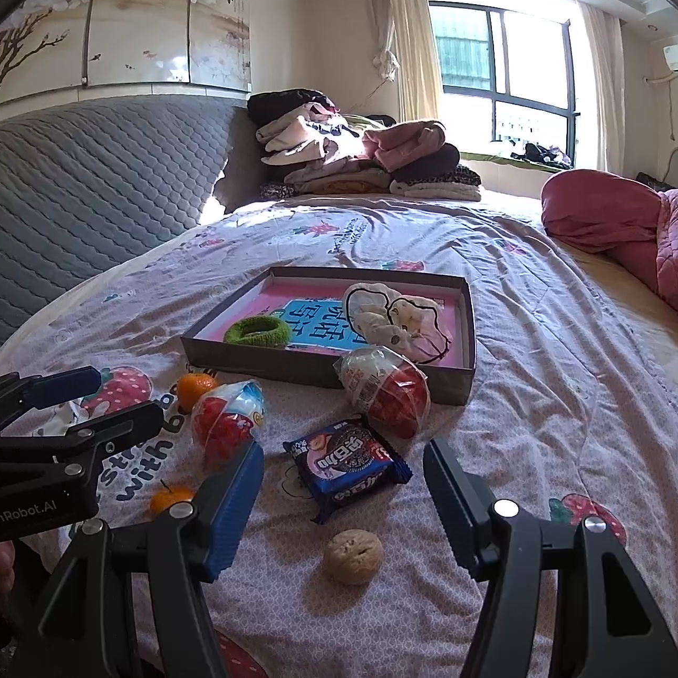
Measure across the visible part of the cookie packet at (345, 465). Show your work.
Actual size ≈ 6.4 cm
Opposite edges: (302, 483), (392, 447)
Apparent size = √((392 − 302)² + (483 − 447)²) = 97 px
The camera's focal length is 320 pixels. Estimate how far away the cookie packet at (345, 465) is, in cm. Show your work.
Distance = focal length × actual size / apparent size = 320 × 6.4 / 97 = 21.1 cm
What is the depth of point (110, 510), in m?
0.185
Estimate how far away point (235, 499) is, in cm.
8.7
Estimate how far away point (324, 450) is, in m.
0.209
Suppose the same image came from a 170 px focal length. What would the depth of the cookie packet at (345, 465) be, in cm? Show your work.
Distance = focal length × actual size / apparent size = 170 × 6.4 / 97 = 11.2 cm
